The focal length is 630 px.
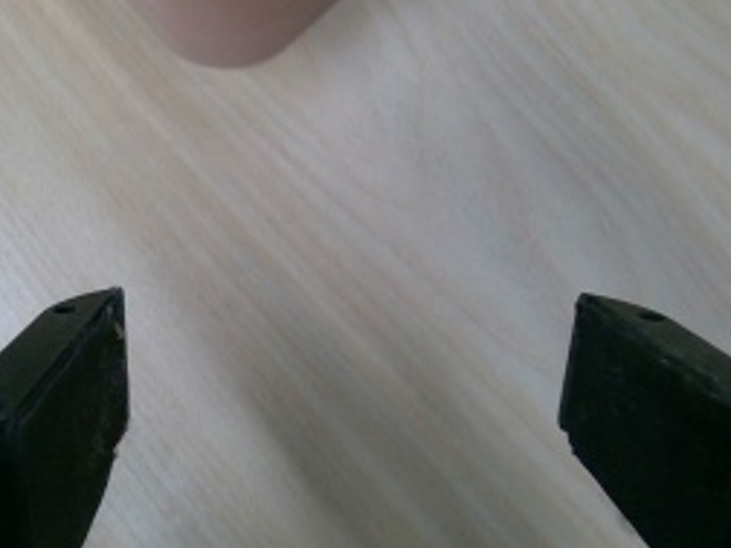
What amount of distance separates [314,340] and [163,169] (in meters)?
0.053

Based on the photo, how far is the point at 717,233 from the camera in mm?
153

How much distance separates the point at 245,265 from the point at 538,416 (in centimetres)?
7.4

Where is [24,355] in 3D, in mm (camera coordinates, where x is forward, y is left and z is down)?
(70, 40, 10)

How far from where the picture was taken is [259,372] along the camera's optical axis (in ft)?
0.461

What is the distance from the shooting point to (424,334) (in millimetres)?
145

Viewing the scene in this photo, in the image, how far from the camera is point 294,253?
0.144 metres

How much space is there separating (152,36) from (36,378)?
0.107 m

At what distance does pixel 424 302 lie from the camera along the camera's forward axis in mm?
146

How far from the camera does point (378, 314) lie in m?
0.144

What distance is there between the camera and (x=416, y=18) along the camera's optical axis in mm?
152

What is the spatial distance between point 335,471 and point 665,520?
0.076m

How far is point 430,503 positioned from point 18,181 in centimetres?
12.0

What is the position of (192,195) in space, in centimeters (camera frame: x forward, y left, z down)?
(14.3, 4.0, -1.8)

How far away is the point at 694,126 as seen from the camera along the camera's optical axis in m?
0.155

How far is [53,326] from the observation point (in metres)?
0.077

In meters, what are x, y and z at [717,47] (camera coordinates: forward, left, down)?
(0.158, -0.081, -0.053)

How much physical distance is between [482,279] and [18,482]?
10.9 centimetres
